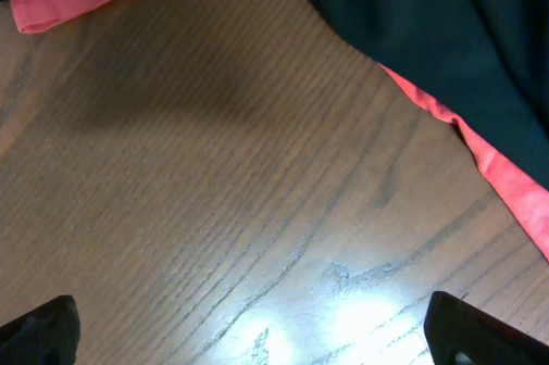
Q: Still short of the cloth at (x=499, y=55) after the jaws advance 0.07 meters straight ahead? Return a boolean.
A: true
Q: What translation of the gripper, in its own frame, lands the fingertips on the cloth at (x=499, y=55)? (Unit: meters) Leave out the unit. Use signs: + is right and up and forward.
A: 0.129, 0.061, 0.123
